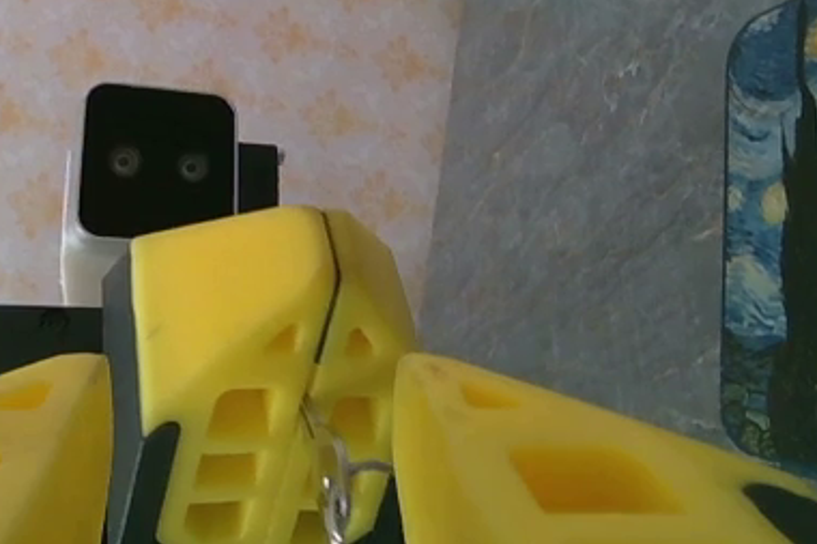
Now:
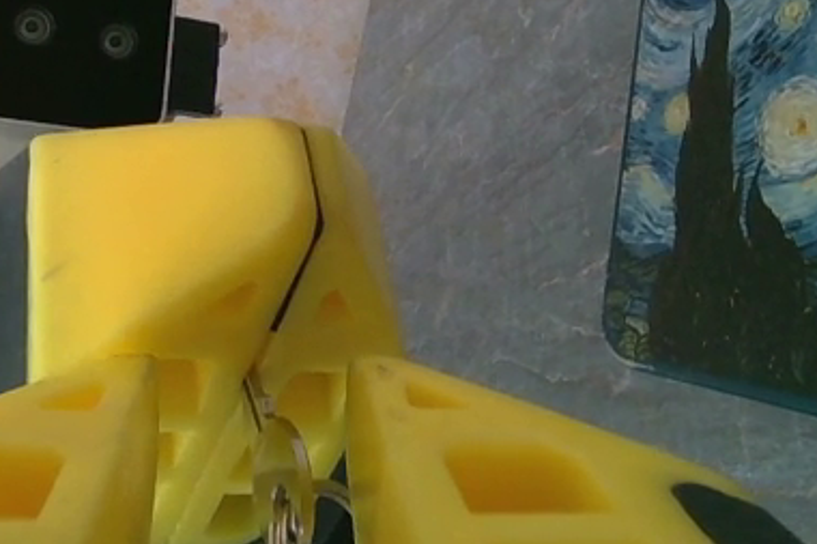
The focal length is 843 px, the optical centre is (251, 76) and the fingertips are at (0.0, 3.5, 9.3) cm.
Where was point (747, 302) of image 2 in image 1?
out of view
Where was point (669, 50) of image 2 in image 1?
[759, 140]
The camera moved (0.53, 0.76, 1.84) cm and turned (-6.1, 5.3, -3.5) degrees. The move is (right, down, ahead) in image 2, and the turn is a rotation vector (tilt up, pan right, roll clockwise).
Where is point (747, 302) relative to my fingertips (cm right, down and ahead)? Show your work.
Same point in image 1: out of view, so can't triangulate
Depth: about 19.0 cm
Right of the camera = (x - centre x) * depth / focal length = (747 - 251) * 19.0 / 843 = 11.2 cm
Down from the camera = (y - centre y) * depth / focal length = (302 - 76) * 19.0 / 843 = 5.1 cm
Offset = (right, down, depth) - fingertips = (11.2, 5.1, 19.0) - (0.0, 3.5, 9.3) = (11.2, 1.6, 9.7) cm
Between the fingers? no
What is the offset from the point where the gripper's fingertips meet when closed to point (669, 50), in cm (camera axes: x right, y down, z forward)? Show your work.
Same point in image 1: (759, 140)
Lens distortion: small
With the camera's turn undone = (759, 140) rotated by (6.1, -5.3, 3.5) degrees = (654, 76)
Parallax in y = 76 - 50 = 26 px
Pixels from centre = 76 - 76 = 0 px
Depth = (focal length * move down - pixels from centre * move ahead) / parallax = (843 * 0.76 - 0 * 1.84) / 26 = (640.68 - 0) / 26 = 640.68 / 26 = 24.6 cm
Right of the camera = (x - centre x) * depth / focal length = (669 - 251) * 24.6 / 843 = 12.2 cm
Down from the camera = (y - centre y) * depth / focal length = (50 - 76) * 24.6 / 843 = -0.8 cm
Offset = (right, down, depth) - fingertips = (12.2, -0.8, 24.6) - (0.0, 3.5, 9.3) = (12.2, -4.3, 15.3) cm
Between the fingers? no
